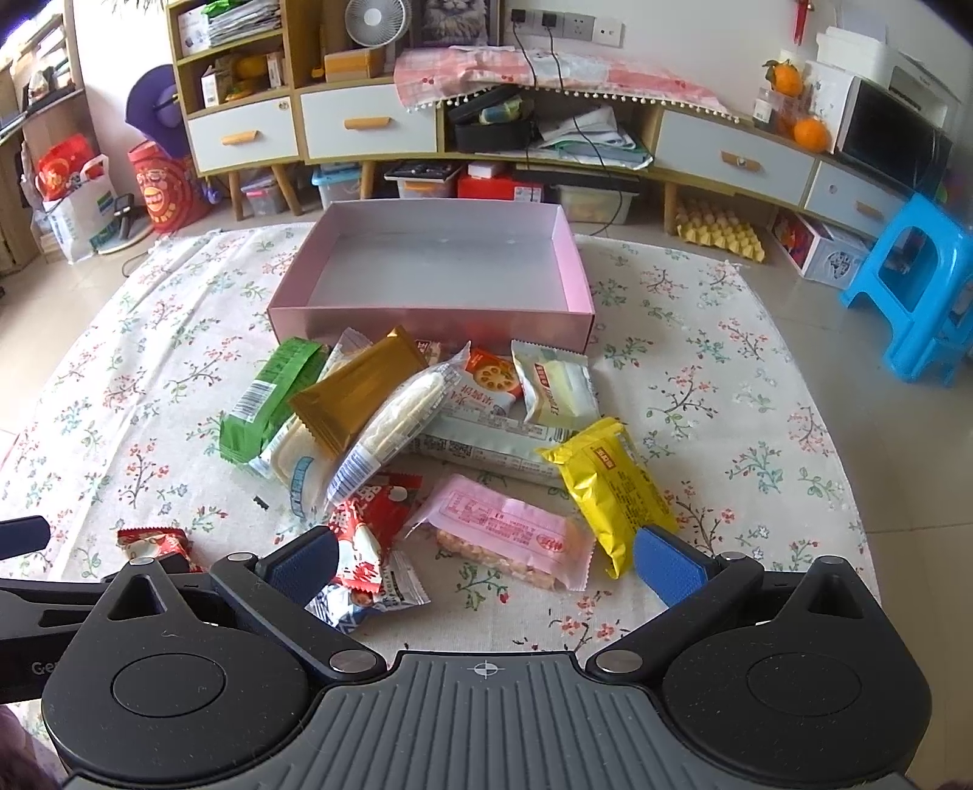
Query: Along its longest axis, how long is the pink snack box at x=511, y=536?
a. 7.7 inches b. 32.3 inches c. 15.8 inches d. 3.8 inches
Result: d. 3.8 inches
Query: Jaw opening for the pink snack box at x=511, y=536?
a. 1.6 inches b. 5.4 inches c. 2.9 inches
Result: a. 1.6 inches
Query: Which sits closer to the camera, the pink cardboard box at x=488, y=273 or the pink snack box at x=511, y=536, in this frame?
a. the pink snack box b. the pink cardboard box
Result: a. the pink snack box
